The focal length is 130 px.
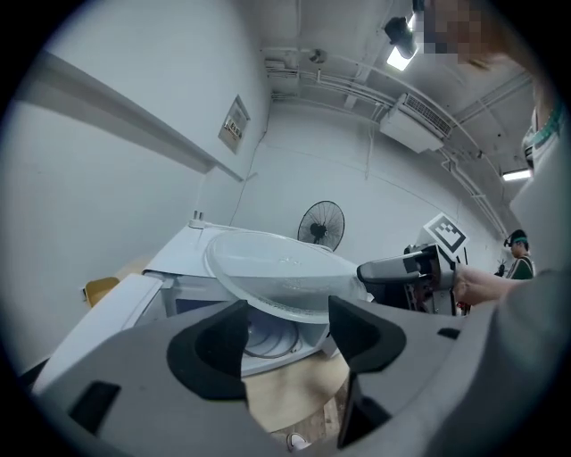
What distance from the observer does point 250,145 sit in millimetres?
1664

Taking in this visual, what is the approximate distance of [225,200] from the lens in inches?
62.84

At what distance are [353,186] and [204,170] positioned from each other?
76.14 inches

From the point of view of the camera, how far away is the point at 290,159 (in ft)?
6.052

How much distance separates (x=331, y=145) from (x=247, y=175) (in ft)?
4.407

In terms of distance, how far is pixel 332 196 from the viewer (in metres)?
1.845

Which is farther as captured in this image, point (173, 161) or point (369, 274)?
point (173, 161)

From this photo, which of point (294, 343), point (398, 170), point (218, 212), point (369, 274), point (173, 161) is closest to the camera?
point (369, 274)

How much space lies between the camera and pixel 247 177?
1872 millimetres

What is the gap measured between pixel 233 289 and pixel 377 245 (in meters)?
2.258

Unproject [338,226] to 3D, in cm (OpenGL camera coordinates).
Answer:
(63.4, 5.2, -162.2)

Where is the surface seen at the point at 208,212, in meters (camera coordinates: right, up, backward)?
(-0.886, 0.196, -1.366)

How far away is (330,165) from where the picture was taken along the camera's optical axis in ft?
5.962

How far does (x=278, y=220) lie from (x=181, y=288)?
1.796 meters

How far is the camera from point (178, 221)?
1.061 meters

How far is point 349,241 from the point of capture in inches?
73.71

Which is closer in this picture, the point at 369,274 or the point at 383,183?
the point at 369,274

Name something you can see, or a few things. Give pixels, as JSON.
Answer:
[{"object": "roller ring", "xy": [267, 337]}, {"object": "plate", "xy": [276, 272]}]
